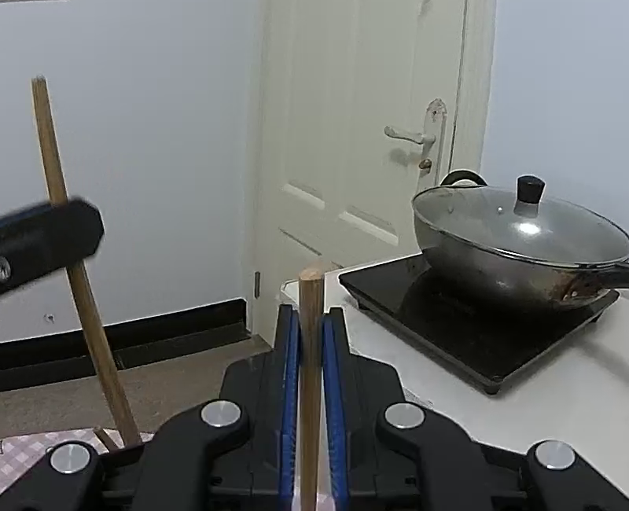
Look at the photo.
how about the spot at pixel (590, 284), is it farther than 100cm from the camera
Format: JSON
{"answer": false}
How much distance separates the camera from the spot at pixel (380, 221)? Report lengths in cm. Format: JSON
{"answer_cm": 123.7}
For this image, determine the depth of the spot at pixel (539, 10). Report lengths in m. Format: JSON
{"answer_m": 0.749}
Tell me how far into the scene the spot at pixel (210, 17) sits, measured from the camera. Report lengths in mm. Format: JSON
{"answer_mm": 1483}
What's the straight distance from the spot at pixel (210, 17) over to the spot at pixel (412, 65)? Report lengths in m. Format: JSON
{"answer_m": 0.817}
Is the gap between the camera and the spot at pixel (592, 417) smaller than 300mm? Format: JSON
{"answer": false}
